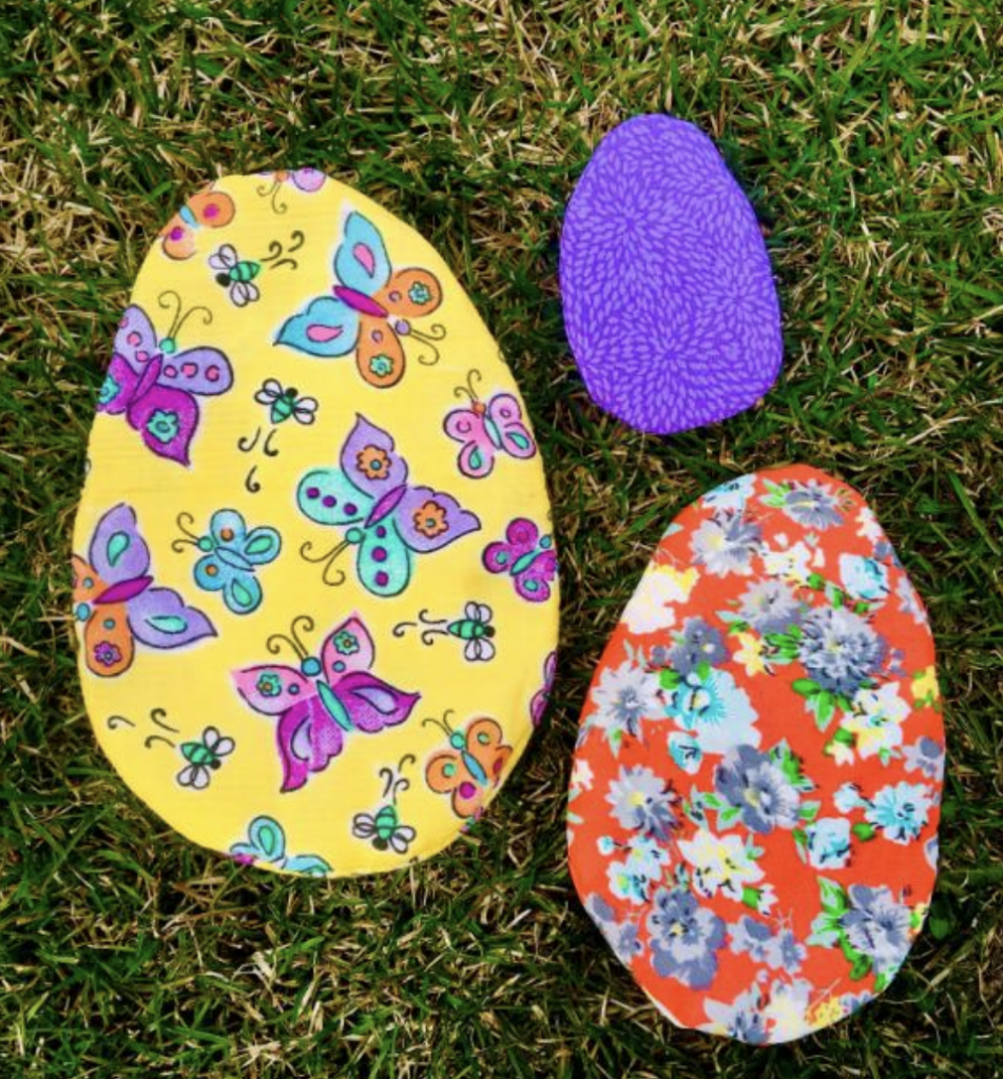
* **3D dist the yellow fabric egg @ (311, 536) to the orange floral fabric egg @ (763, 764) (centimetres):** 17
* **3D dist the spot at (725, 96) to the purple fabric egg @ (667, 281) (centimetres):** 8
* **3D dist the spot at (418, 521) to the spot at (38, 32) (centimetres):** 22
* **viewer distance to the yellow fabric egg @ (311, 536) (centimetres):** 59
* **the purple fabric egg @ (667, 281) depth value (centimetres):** 60
